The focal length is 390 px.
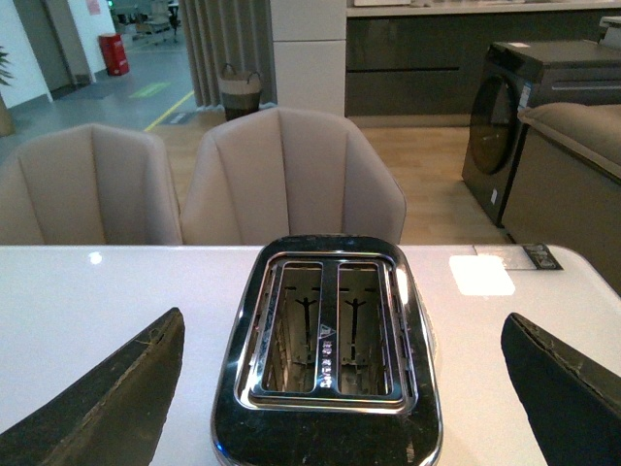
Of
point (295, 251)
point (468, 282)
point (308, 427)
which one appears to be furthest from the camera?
point (468, 282)

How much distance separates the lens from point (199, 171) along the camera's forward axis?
81.9cm

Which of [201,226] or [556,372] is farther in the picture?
[201,226]

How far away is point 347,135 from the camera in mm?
887

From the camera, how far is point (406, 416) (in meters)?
0.235

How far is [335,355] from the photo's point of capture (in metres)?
0.280

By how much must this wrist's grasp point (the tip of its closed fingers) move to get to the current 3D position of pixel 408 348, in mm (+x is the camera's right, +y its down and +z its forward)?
(64, 59, 184)

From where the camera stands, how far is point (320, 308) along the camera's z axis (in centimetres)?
32.1

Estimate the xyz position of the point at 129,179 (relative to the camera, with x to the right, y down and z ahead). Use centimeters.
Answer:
(-39.3, -12.6, 83.5)

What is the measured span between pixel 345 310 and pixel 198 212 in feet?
1.616

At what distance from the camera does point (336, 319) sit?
310 mm

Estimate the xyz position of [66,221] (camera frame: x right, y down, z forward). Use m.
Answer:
(-0.568, -0.036, 0.892)

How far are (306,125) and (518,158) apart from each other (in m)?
1.462

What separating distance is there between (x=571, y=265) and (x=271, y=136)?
0.649 meters

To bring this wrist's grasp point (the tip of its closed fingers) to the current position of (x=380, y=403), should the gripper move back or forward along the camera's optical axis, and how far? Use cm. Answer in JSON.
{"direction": "forward", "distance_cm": 14.3}

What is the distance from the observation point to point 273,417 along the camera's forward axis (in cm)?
23.8

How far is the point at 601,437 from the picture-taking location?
71mm

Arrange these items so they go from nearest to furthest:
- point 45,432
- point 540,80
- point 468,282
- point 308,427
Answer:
1. point 45,432
2. point 308,427
3. point 468,282
4. point 540,80

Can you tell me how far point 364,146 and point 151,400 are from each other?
85.5cm

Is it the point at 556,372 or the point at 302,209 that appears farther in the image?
the point at 302,209

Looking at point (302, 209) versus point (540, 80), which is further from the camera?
point (540, 80)

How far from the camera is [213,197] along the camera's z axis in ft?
2.716

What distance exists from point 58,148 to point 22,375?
1.779 feet

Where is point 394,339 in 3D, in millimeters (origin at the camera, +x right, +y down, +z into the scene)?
(64, 78, 296)

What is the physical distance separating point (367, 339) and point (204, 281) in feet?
1.120

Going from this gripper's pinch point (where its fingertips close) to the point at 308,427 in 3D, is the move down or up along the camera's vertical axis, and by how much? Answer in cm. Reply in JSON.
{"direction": "down", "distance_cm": 9.2}

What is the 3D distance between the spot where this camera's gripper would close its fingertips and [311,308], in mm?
310
